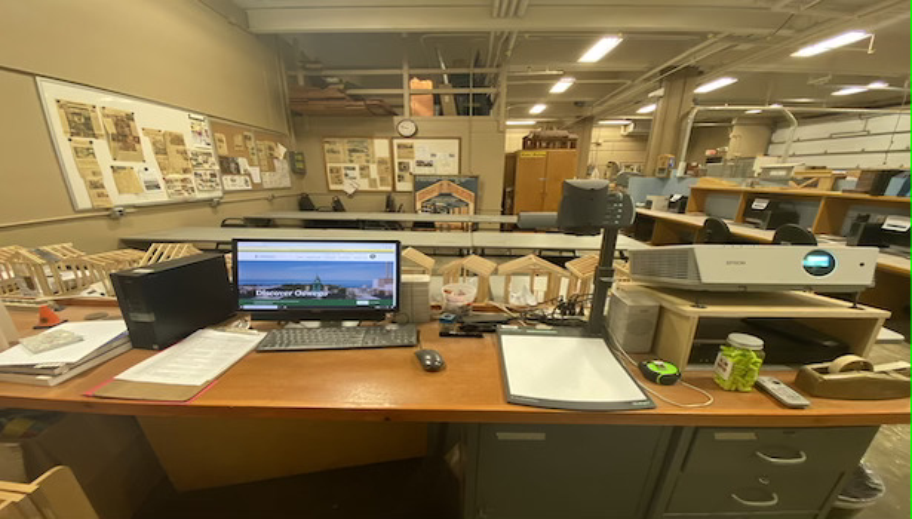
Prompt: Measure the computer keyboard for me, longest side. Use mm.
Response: about 451mm

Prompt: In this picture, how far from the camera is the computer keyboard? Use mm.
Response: about 1015mm

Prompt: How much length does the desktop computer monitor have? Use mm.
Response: about 476mm

